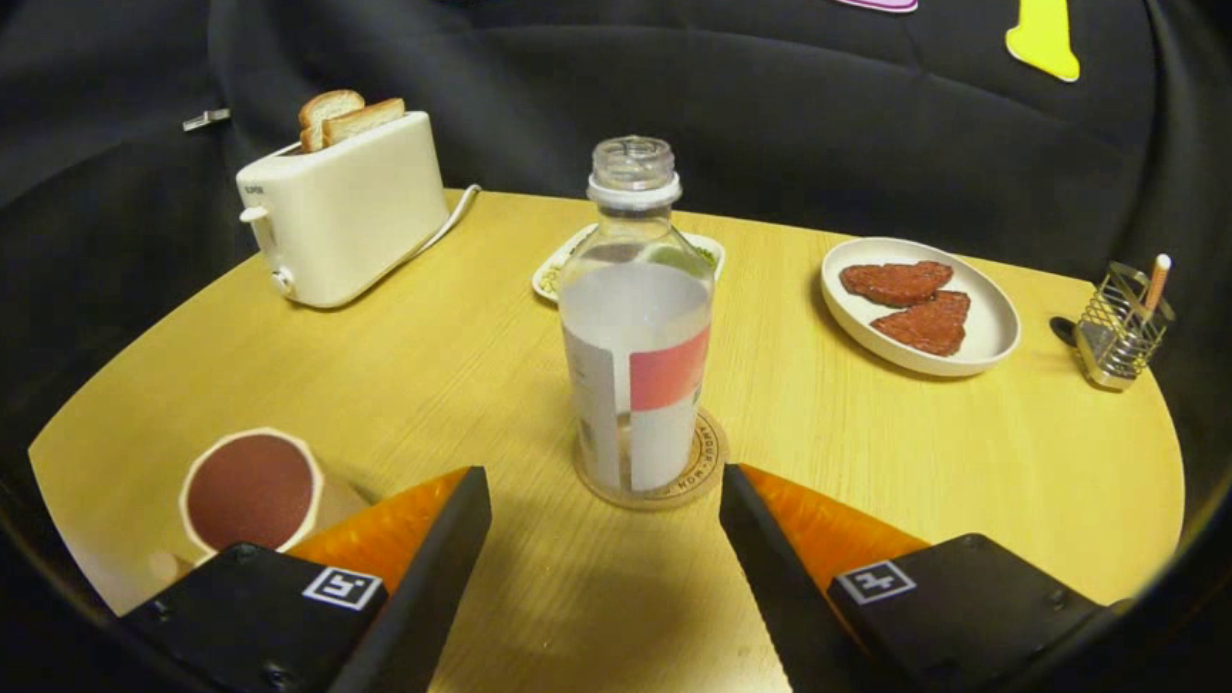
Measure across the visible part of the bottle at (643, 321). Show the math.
Real span ≈ 5.2 cm
Edges: (561, 316), (710, 326)
Span in the image = √((710 − 561)² + (326 − 316)²) = 149 px
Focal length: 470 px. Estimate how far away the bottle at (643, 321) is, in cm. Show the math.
Distance = focal length × real span ÷ span in the image = 470 × 5.2 ÷ 149 = 16.4 cm
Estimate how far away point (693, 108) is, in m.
0.563
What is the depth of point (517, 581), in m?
0.186
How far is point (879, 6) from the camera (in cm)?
40.2
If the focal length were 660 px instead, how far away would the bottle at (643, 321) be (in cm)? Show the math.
Distance = focal length × real span ÷ span in the image = 660 × 5.2 ÷ 149 = 23.0 cm
